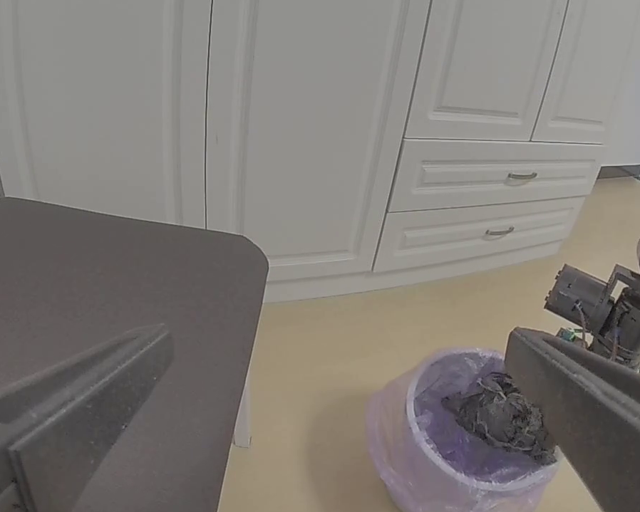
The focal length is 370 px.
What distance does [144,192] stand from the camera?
0.654 m

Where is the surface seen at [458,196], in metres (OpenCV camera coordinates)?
(0.348, -0.138, 0.887)

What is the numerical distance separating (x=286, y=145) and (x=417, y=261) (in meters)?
0.507

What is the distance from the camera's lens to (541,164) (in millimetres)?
912

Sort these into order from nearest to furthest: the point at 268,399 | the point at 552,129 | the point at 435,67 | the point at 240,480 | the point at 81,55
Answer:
1. the point at 81,55
2. the point at 240,480
3. the point at 435,67
4. the point at 268,399
5. the point at 552,129

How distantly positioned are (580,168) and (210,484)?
48.68 inches

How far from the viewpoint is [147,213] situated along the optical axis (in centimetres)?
68.6

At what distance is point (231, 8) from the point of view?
490mm

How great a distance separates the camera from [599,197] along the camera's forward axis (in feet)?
5.714

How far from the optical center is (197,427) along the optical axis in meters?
0.235

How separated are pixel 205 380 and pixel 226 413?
0.092 ft

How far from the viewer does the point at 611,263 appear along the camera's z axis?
4.049 feet

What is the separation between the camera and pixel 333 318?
0.929 meters

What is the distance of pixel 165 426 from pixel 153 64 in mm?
529

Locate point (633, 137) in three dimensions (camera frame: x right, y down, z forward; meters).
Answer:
(2.073, -0.648, 1.870)

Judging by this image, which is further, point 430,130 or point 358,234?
point 358,234

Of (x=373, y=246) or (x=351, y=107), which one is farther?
(x=373, y=246)

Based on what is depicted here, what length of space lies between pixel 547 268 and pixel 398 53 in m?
0.966

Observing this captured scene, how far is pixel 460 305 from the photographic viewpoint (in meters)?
1.009

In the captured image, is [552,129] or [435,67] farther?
[552,129]

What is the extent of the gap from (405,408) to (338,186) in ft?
1.482

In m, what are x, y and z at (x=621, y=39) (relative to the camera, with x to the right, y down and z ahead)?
(0.874, -0.561, 0.733)

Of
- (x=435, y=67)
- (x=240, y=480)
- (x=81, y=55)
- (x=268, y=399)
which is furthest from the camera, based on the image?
(x=268, y=399)
